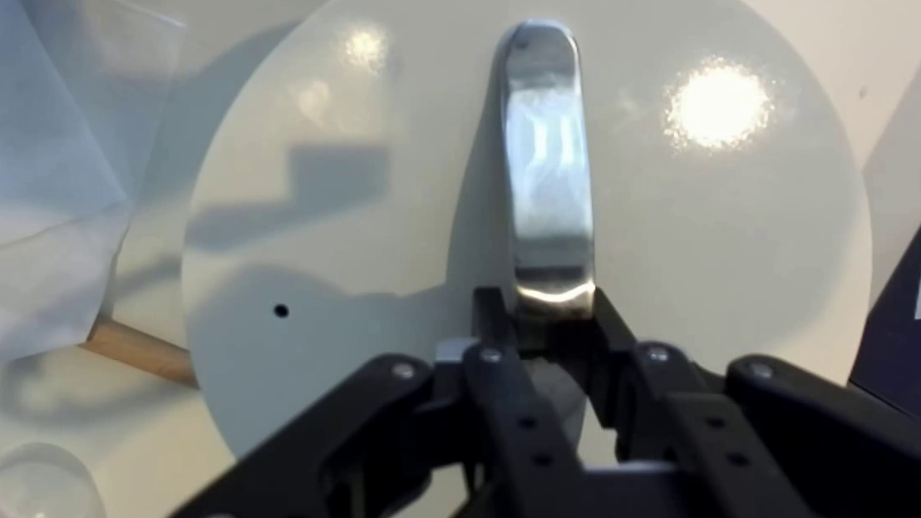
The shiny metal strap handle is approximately 2.1 cm in width.
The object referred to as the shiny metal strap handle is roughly 8.0 cm long.
